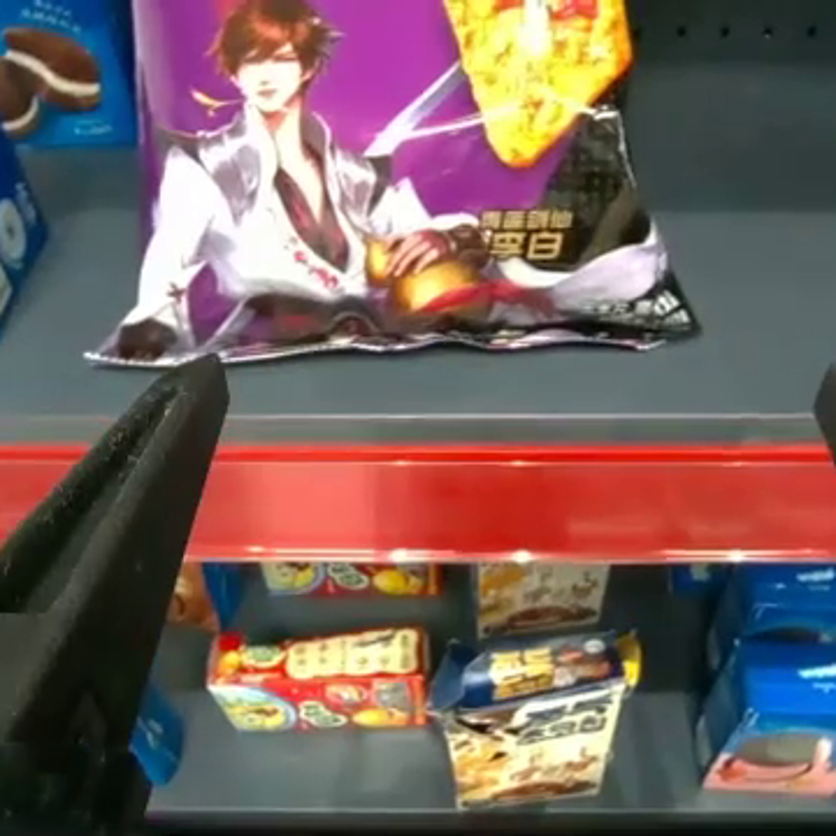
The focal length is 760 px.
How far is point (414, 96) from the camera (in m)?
0.209
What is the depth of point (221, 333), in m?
0.239
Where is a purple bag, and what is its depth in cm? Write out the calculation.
Position in the image: (356, 233)
Edges: (147, 183), (632, 183)
Apparent size = 632 - 147 = 485 px
Real size ≈ 14.1 cm
Distance from the camera = focal length * real size / apparent size = 760 * 14.1 / 485 = 22.1 cm
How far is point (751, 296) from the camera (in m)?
0.282
